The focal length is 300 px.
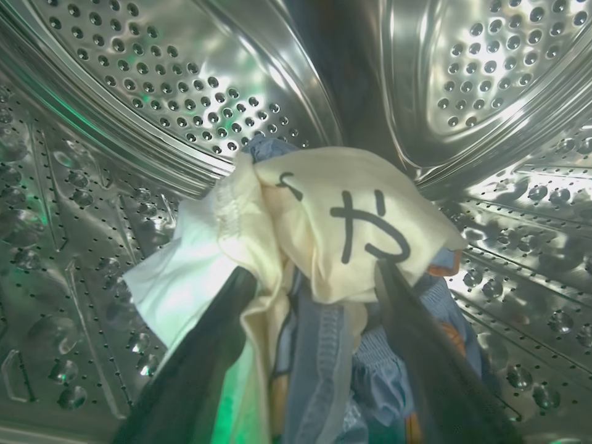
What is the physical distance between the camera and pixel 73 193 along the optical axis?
24.7 cm

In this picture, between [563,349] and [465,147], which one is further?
[465,147]

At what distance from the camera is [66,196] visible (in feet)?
0.797

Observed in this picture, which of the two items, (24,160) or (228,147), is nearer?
(24,160)

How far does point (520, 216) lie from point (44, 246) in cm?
35.2

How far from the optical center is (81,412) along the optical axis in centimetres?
17.8

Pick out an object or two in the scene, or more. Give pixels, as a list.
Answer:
- clothes [356, 210]

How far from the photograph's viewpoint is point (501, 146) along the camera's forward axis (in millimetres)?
236

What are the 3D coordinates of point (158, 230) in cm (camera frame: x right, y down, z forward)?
(-12.2, 0.8, 27.8)

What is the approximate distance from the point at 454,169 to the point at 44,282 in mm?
325

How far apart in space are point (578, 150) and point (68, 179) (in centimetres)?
39.3

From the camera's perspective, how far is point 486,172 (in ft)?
0.818

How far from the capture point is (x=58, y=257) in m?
0.220

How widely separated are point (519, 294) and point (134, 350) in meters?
0.267

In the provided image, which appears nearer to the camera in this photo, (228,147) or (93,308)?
(93,308)

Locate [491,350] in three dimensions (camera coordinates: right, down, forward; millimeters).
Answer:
(130, 86, 189)

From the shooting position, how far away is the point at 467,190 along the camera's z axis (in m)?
0.262

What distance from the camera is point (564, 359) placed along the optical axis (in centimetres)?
15.9
